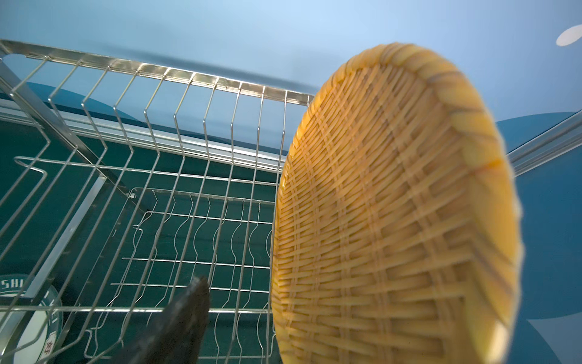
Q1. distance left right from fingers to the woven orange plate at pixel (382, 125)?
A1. 4.6 centimetres to the right

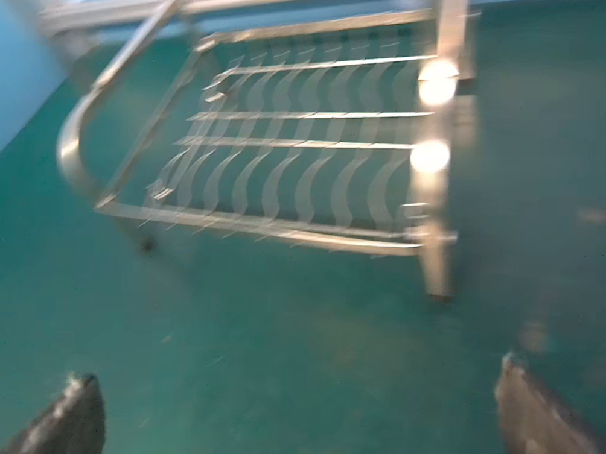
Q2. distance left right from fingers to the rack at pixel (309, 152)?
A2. 2.1 centimetres to the right

